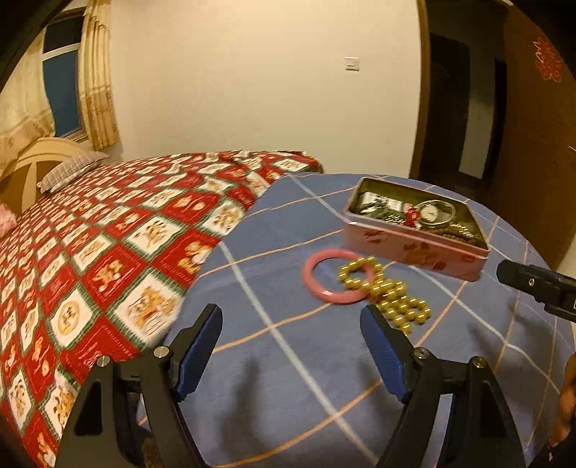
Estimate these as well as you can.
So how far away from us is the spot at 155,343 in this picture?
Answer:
about 0.18 meters
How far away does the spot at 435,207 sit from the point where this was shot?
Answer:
about 0.30 meters
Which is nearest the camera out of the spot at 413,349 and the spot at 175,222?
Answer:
the spot at 413,349
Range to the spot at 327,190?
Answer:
about 0.39 meters
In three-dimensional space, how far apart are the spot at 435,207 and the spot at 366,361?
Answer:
about 0.27 meters
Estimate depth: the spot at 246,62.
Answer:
about 1.13 meters
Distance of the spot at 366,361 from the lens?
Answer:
about 0.15 meters
